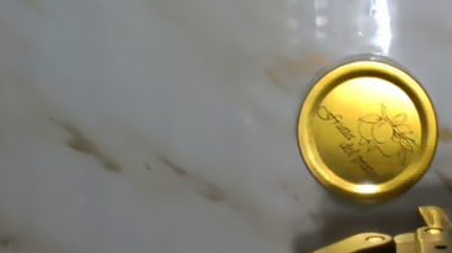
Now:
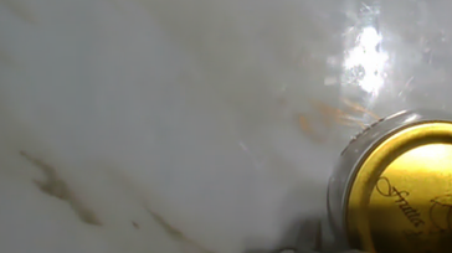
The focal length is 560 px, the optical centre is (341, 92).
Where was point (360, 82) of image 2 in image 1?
[315, 38]
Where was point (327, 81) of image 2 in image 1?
[289, 39]
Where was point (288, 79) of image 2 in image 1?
[257, 41]
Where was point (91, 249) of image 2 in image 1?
[115, 190]
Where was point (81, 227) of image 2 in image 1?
[105, 173]
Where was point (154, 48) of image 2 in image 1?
[146, 26]
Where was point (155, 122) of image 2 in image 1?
[154, 85]
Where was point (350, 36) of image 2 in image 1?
[304, 1]
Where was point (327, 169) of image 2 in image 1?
[295, 110]
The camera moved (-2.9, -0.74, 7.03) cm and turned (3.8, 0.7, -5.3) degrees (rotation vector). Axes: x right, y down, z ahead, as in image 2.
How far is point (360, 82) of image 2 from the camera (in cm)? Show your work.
In image 1: (315, 38)
Lens distortion: small
Without the rotation = (315, 38) rotated by (-3.8, -0.7, 5.3) degrees = (312, 73)
Disparity in x = 312 - 360 = -48 px
Pixels from centre = 312 - 341 = -29 px
Depth = (focal length × move right - pixels from centre × move ahead) / disparity = (560 × (-2.9) - (-29) × 7.03) / (-48) = (-1624 - (-203.87)) / (-48) = -1420.13 / (-48) = 29.6 cm
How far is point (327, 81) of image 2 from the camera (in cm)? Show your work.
In image 1: (289, 39)
Lens distortion: small
Without the rotation = (289, 39) rotated by (-3.8, -0.7, 5.3) degrees = (286, 71)
Disparity in x = 286 - 327 = -41 px
Pixels from centre = 286 - 341 = -55 px
Depth = (focal length × move right - pixels from centre × move ahead) / disparity = (560 × (-2.9) - (-55) × 7.03) / (-41) = (-1624 - (-386.65)) / (-41) = -1237.35 / (-41) = 30.2 cm
